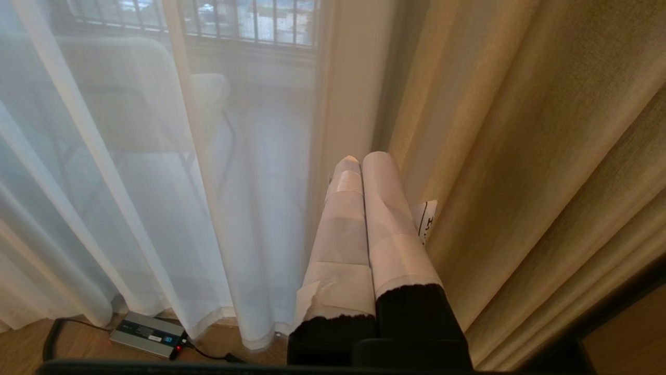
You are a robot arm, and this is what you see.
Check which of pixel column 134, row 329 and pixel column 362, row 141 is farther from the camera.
pixel column 134, row 329
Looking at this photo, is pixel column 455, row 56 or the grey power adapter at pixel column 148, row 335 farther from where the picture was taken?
the grey power adapter at pixel column 148, row 335
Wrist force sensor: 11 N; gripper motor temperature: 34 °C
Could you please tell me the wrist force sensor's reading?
It reads 11 N.
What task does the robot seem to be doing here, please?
The gripper seems to be positioned near the curtains, perhaps to open or close them.
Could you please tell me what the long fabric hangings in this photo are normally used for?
They are curtains, normally used to cover a window for privacy and to block or soften light.
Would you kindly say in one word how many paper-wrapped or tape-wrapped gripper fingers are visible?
Two
